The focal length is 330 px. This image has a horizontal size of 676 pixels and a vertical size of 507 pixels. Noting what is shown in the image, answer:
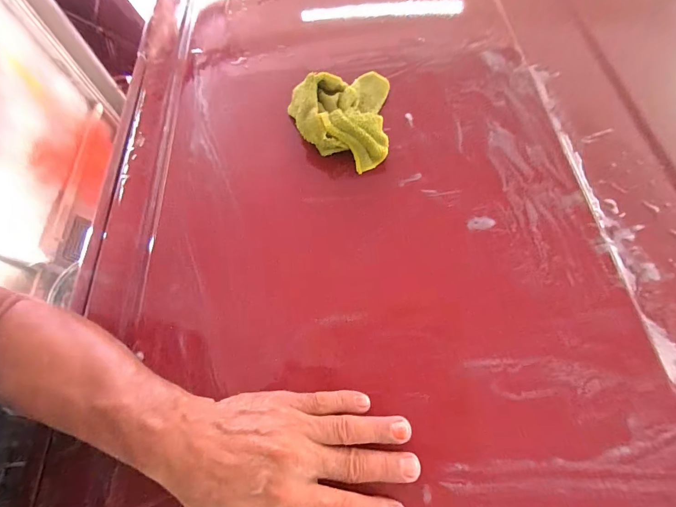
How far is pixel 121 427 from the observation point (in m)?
0.234

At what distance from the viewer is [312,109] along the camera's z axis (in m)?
0.351

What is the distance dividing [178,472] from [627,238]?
0.429 meters

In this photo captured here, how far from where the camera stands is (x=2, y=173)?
1589 millimetres

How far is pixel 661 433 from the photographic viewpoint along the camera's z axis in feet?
0.816

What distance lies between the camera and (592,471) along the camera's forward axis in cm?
24.2

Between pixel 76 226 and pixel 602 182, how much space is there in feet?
7.318

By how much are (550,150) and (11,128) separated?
225.6cm

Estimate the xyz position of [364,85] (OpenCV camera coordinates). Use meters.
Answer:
(0.032, -0.205, 0.399)

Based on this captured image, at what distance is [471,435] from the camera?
25.7 centimetres

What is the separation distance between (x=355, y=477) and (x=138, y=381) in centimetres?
18.6

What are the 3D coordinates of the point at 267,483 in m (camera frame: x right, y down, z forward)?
(-0.047, 0.152, 0.215)

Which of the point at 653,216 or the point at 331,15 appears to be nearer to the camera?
the point at 653,216

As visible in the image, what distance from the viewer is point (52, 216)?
1707 mm

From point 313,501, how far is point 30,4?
267.6cm

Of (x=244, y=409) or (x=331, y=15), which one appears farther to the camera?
(x=331, y=15)

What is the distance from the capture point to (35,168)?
166.8 cm

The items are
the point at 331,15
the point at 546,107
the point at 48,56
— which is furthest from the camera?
the point at 48,56

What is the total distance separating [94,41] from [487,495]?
294.8cm

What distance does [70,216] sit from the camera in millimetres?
1773

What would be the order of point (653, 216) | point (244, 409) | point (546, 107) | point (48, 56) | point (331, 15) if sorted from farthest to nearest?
point (48, 56), point (331, 15), point (546, 107), point (653, 216), point (244, 409)

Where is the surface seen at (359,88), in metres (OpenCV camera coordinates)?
(0.026, -0.200, 0.397)
